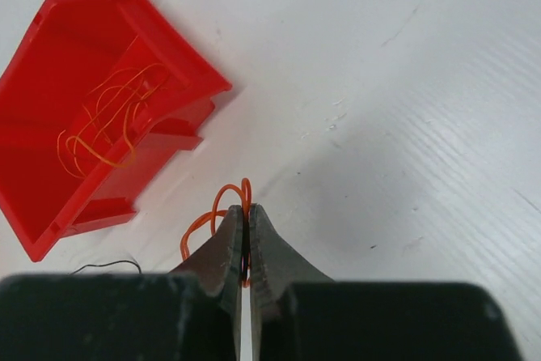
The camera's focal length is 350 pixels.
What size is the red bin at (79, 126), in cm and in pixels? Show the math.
Actual span ≈ 18.2 cm
Opposite edges: (1, 206), (167, 21)
Span in the image = √((167 − 1)² + (206 − 21)²) = 249 px
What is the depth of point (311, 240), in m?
0.251
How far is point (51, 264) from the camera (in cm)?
34.7
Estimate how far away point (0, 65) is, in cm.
36.8
